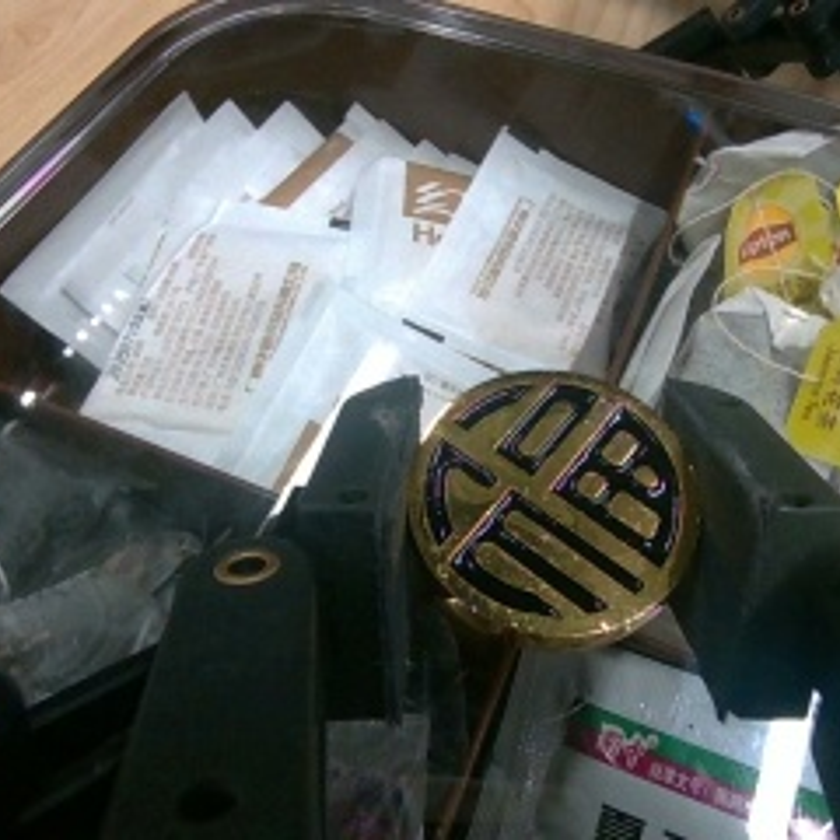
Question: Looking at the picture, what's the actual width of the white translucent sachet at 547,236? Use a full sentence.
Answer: A gripper closing on the white translucent sachet at 547,236 needs an opening of about 43 mm.

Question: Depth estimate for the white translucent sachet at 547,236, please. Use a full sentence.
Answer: The white translucent sachet at 547,236 appears at a camera distance of 189 mm.

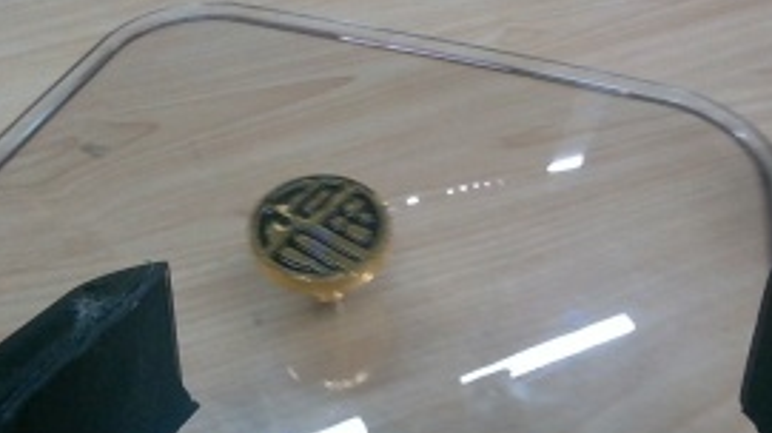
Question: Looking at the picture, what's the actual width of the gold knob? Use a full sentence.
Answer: A gripper closing on the gold knob needs an opening of about 32 mm.

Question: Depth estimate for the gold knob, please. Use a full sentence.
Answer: The gold knob appears at a camera distance of 144 mm.

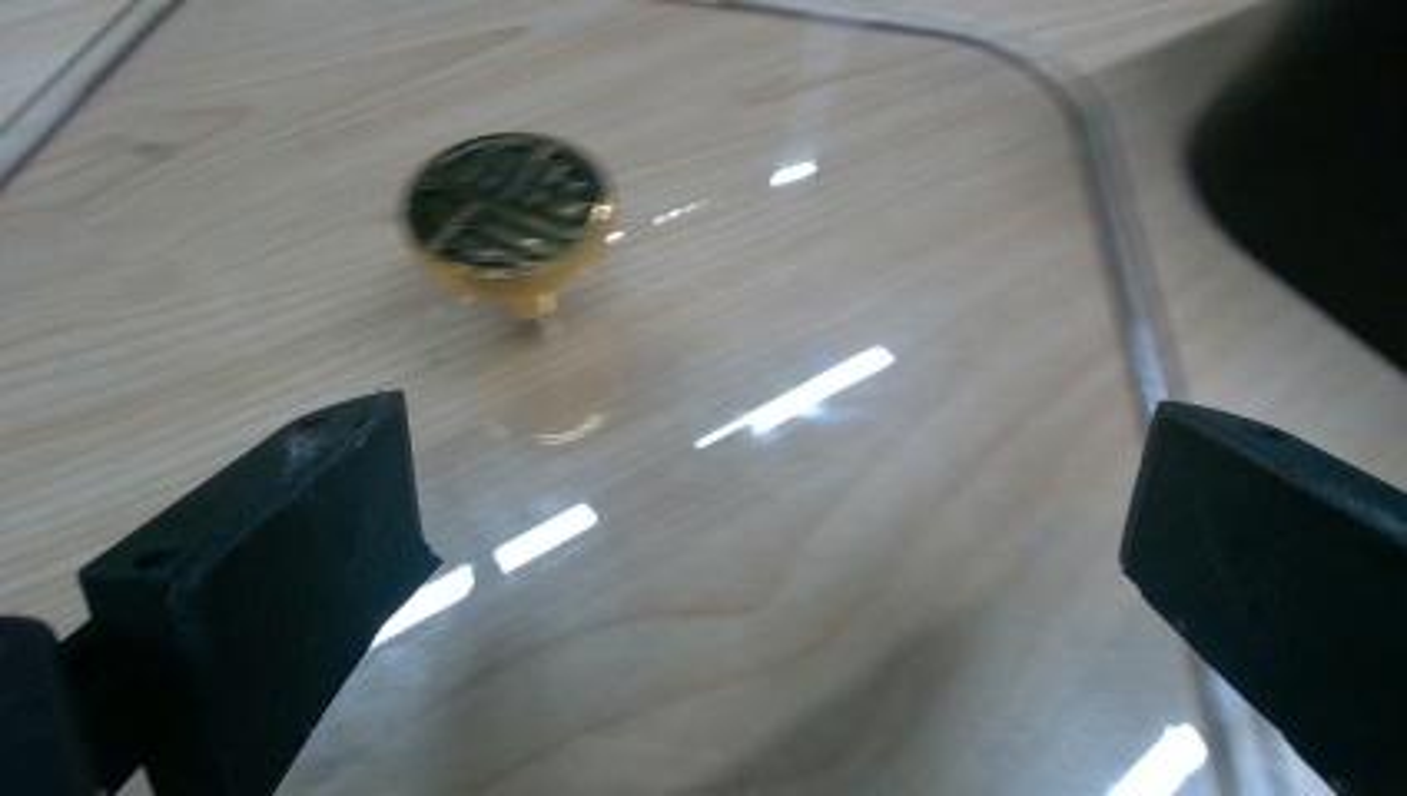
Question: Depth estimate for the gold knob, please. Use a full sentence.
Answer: The gold knob appears at a camera distance of 114 mm.

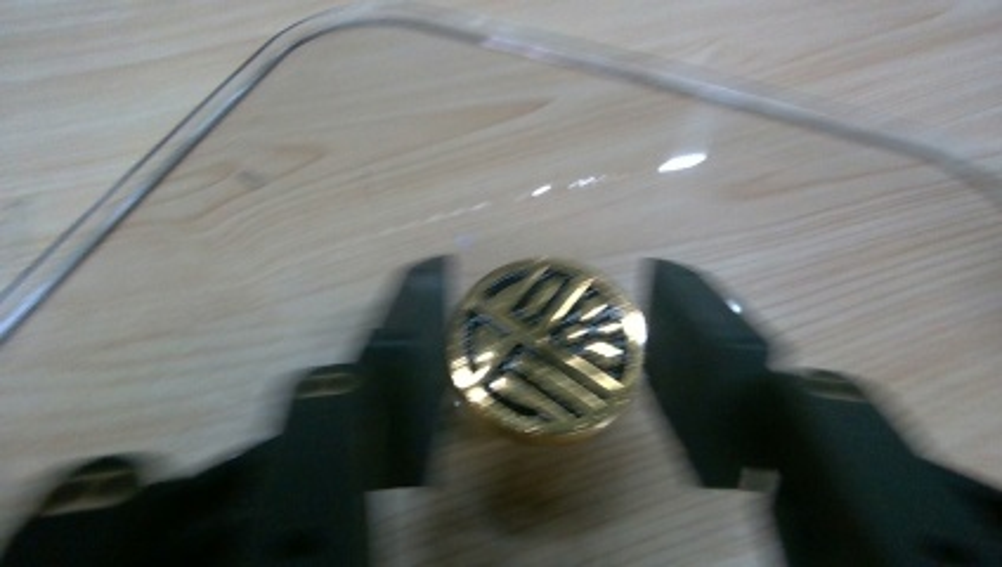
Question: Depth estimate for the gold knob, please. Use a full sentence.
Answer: The gold knob appears at a camera distance of 88 mm.

